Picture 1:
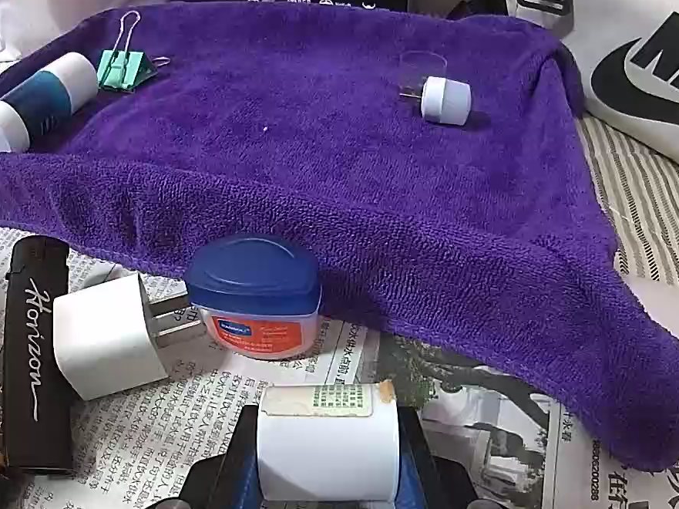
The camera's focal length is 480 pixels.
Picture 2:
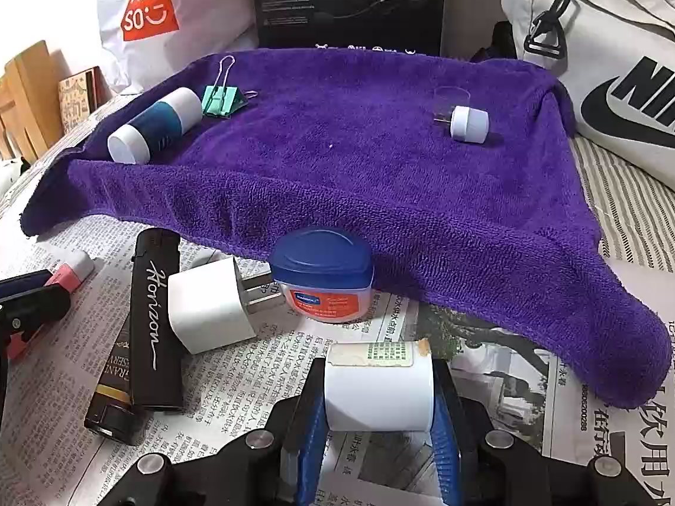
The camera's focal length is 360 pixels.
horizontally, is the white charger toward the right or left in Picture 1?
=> left
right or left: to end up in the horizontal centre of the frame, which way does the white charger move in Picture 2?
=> right
